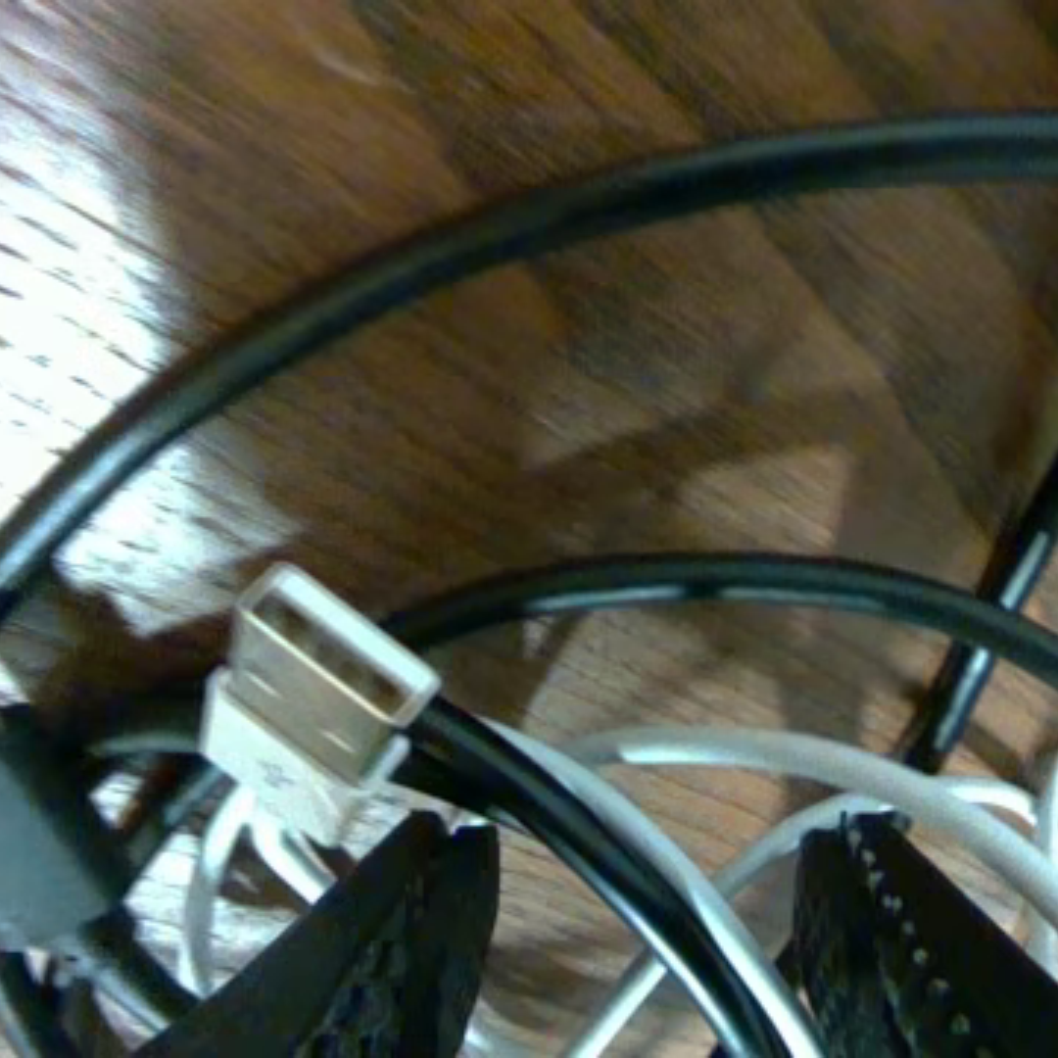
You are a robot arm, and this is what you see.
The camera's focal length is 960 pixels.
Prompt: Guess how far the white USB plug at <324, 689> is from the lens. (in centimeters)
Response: 7.6 centimeters.

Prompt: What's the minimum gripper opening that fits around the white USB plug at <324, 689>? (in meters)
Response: 0.016 meters.

